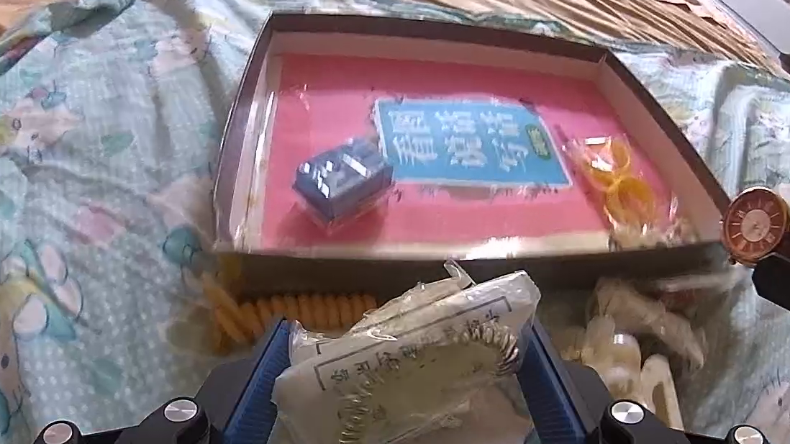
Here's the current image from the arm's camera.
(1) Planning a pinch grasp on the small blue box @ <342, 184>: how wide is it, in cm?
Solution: 4.6 centimeters
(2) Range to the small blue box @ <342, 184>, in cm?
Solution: 21.0 centimeters
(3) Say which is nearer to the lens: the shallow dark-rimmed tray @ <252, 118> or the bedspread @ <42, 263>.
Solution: the bedspread
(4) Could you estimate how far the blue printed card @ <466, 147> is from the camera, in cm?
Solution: 27.8 centimeters
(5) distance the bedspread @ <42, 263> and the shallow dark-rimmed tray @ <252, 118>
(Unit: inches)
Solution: 5.9 inches
